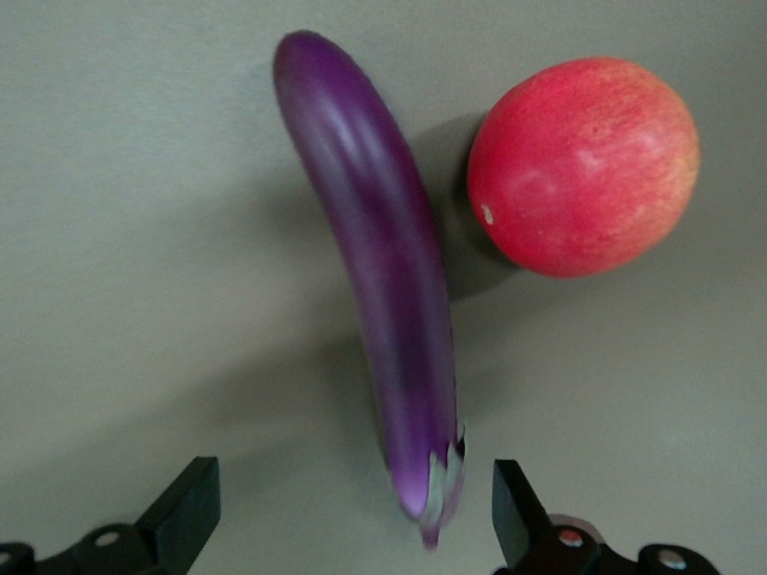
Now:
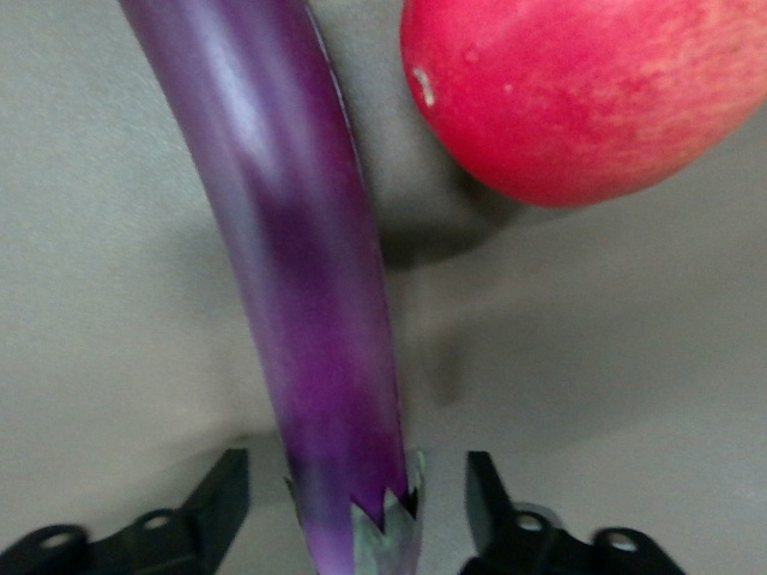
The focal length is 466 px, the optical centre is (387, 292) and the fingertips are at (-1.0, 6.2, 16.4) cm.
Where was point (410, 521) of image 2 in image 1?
[460, 463]
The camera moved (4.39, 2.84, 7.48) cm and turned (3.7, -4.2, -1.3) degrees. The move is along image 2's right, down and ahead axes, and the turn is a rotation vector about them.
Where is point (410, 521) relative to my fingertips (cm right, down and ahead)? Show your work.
In image 1: (460, 463)
Lens distortion: small
Without the rotation = (460, 463) rotated by (-3.7, 4.2, 1.3) degrees = (493, 503)
Shift in x = 493 - 410 = 83 px
Pixels from centre = 493 - 387 = 106 px
Depth = (focal length * move right - pixels from centre * move ahead) / shift = (466 * 4.39 - 106 * 7.48) / 83 = (2045.74 - 792.88) / 83 = 1252.86 / 83 = 15.1 cm
Right of the camera = (x - centre x) * depth / focal length = (410 - 387) * 15.1 / 466 = 0.7 cm
Down from the camera = (y - centre y) * depth / focal length = (521 - 292) * 15.1 / 466 = 7.4 cm
Offset = (right, down, depth) - fingertips = (0.7, 7.4, 15.1) - (-1.0, 6.2, 16.4) = (1.7, 1.2, -1.3) cm
Is that point where the fingertips would close? maybe
